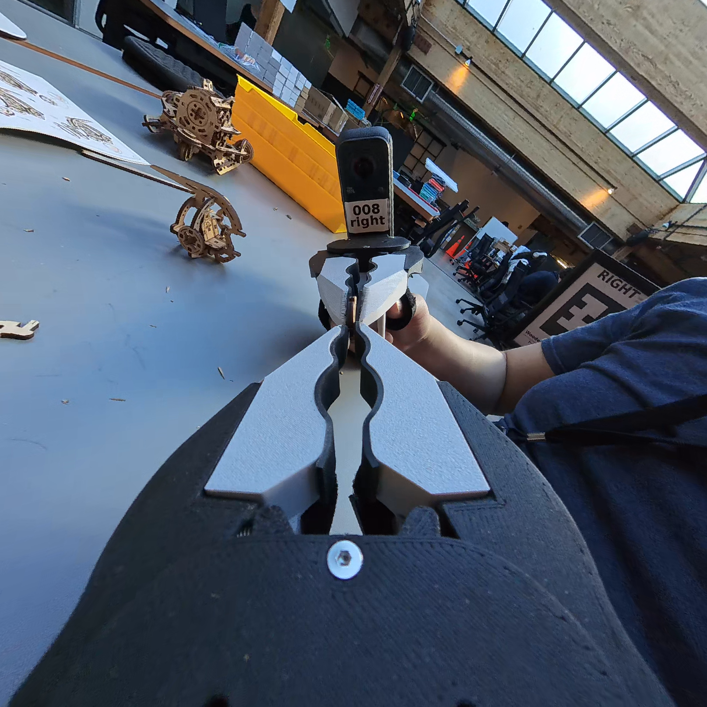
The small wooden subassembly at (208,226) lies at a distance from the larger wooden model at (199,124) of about 22.3 cm.
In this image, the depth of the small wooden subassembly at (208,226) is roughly 25.6 cm.
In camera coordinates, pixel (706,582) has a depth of 16.4 cm.
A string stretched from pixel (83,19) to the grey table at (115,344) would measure 517.7 cm.
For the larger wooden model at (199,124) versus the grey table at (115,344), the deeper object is the larger wooden model.
